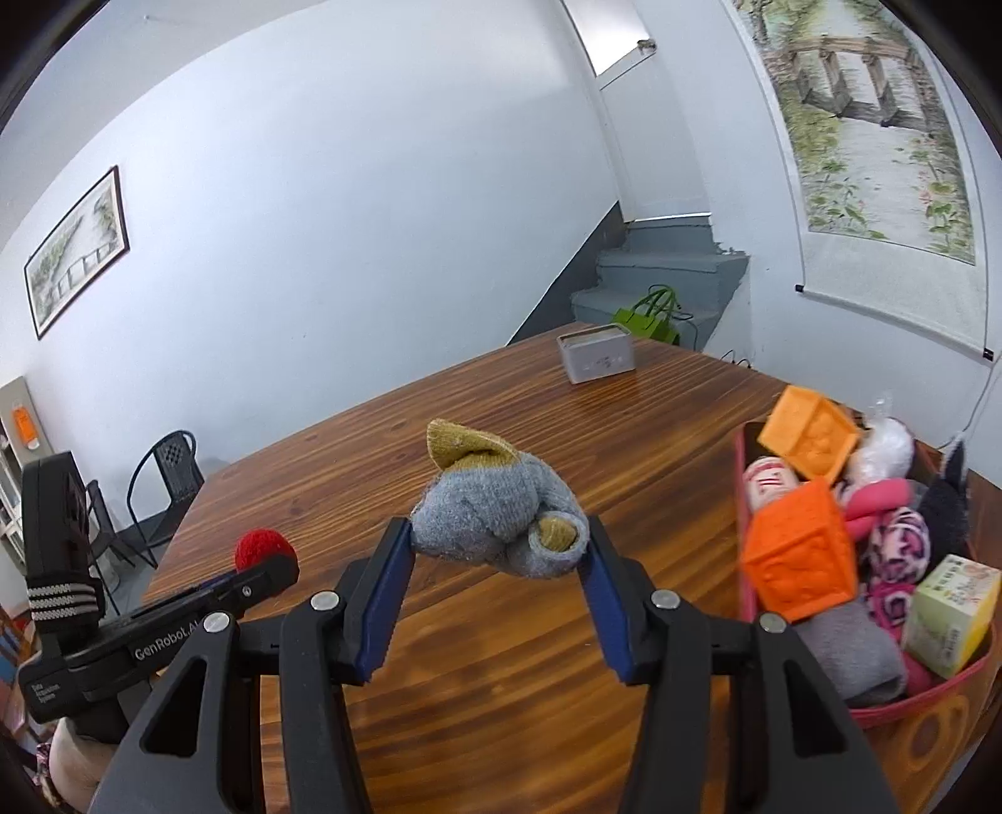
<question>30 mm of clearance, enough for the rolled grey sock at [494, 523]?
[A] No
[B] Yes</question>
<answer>A</answer>
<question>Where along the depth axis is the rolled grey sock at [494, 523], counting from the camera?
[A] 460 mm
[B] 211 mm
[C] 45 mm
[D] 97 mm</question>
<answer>D</answer>
